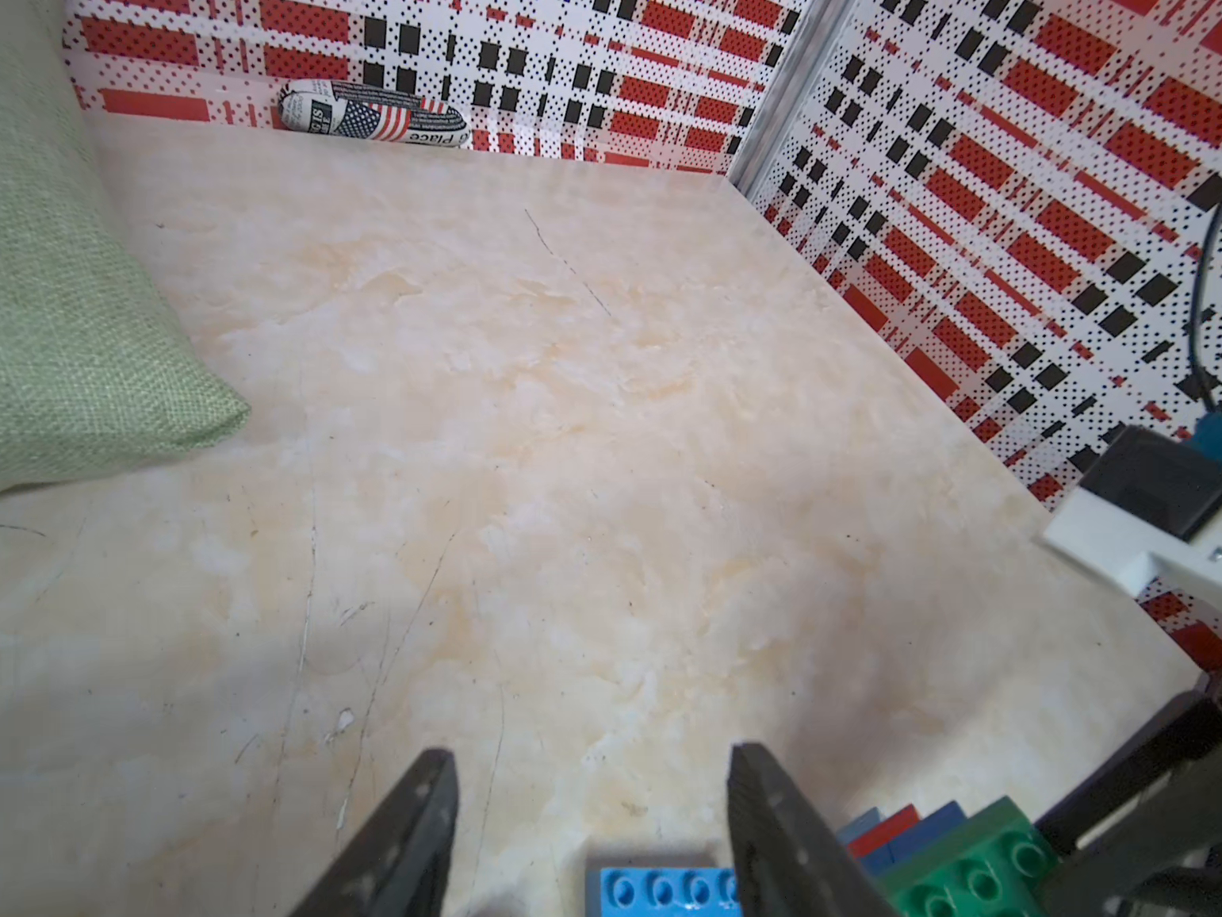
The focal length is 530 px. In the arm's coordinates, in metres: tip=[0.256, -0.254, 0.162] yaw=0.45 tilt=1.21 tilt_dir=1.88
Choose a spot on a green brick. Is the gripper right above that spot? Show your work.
Green brick: pixel (959, 887)
Going straight down, the gripper lands at: (457, 880)
Offset right in the image ≈ 0.152 m
Offset up in the image ≈ -0.006 m
Image right, in the arm's axes = (cos(yaw), sin(yaw)) = (cos(0.45), sin(0.45)) = (0.900, 0.435)
Image up, in the arm's axes = (-sin(yaw), cos(yaw)) = (-0.435, 0.900)
Move = offset right × image right + offset up × image up = 0.152 × (0.900, 0.435) + (-0.006) × (-0.435, 0.900) = (0.139, 0.061) m
Target = tip + move = (0.256, -0.254) + (0.139, 0.061) = (0.395, -0.193) m
Distance to move = √(0.139² + 0.061²) = 0.152 m
Lined up (within 0.02 m)? 0.152 ≥ 0.02, so no
